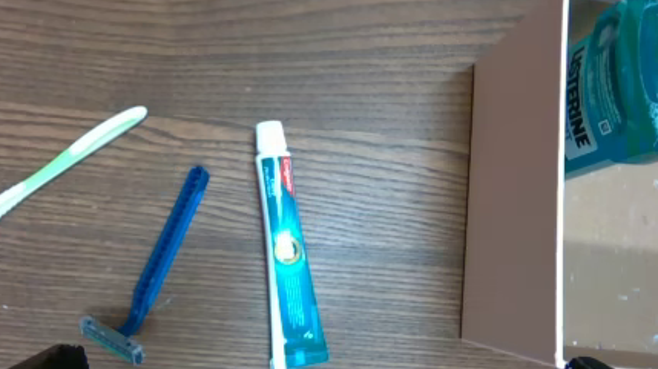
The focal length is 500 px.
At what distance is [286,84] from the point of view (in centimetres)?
32.2

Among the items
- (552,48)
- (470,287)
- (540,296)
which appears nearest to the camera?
(540,296)

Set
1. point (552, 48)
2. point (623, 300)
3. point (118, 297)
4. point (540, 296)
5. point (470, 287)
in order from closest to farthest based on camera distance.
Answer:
1. point (540, 296)
2. point (552, 48)
3. point (118, 297)
4. point (470, 287)
5. point (623, 300)

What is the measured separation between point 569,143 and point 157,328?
9.65 inches

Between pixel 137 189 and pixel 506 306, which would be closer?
pixel 506 306

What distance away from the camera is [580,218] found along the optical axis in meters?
0.333

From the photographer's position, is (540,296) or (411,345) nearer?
(540,296)

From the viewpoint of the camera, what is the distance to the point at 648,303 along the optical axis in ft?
1.078

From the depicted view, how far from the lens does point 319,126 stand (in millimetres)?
320

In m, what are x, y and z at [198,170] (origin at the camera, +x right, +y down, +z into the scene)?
(-0.077, -0.008, 0.295)

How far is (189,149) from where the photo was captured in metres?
0.304

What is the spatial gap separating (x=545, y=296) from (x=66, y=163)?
26.6 centimetres

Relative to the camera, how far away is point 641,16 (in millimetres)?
213

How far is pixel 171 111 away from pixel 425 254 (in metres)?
0.182

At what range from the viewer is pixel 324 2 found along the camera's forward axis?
1.108 feet

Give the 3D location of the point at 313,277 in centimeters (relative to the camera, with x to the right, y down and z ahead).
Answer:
(-0.9, 5.7, 30.0)

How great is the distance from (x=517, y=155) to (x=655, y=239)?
153mm

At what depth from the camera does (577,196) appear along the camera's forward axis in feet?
1.102

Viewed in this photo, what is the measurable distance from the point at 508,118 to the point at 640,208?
137 millimetres

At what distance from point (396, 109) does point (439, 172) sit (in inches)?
1.96

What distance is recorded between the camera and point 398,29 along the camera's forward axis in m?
0.342

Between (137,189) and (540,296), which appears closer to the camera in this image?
(540,296)

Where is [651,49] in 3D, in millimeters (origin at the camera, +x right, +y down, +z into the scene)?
(132, -55, 205)
